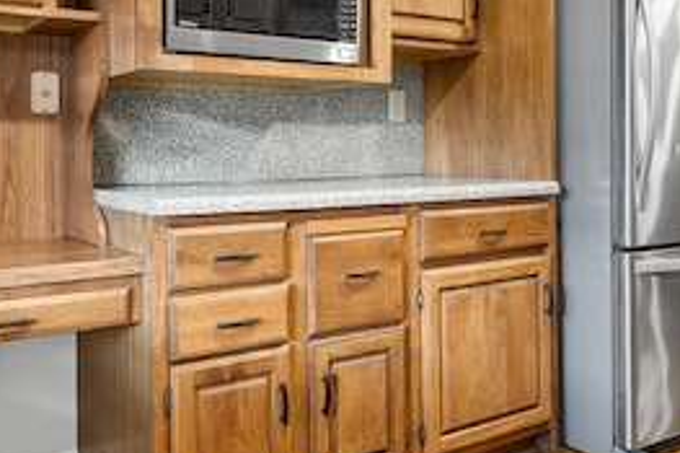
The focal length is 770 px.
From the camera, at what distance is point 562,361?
281cm

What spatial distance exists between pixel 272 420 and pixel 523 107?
1431mm

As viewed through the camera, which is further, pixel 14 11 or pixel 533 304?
pixel 533 304

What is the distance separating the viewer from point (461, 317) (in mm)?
2440

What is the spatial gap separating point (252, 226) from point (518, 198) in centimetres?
102

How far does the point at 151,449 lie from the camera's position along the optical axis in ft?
6.21

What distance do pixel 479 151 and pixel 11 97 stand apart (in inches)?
65.9

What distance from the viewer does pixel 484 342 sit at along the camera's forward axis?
8.24 ft

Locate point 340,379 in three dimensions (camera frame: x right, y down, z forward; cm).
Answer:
(-1, 41, 219)

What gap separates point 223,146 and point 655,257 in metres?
1.49

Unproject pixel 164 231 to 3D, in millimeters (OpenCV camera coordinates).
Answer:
(-427, 6, 1848)

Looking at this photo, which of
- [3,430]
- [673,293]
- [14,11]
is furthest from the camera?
[673,293]

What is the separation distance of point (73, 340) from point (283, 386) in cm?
72

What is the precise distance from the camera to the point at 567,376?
9.20ft

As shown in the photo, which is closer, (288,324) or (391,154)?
(288,324)

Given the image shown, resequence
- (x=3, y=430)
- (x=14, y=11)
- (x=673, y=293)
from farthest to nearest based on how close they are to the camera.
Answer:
(x=673, y=293)
(x=3, y=430)
(x=14, y=11)

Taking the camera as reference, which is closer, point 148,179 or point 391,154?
point 148,179

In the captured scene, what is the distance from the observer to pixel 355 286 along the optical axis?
2.18 meters

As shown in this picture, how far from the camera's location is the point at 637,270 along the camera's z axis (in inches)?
102

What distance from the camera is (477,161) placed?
2.95 meters

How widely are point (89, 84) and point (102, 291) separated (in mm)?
615

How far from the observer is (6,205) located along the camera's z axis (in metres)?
2.16

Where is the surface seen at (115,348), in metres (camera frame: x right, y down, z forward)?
(-0.61, 0.32, 2.09)
